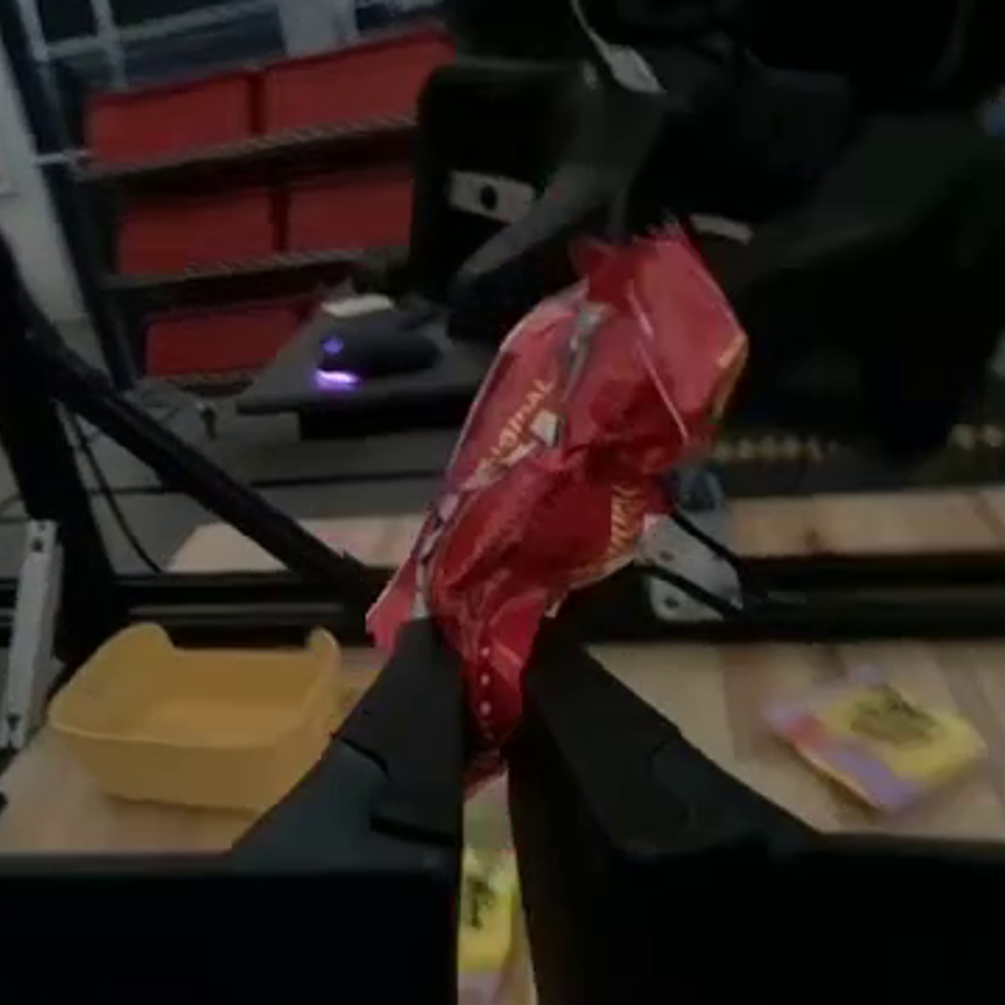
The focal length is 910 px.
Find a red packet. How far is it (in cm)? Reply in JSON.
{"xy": [484, 665], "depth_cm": 9.3}
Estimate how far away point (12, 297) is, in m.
0.56
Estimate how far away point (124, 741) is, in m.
0.48
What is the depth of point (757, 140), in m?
0.19
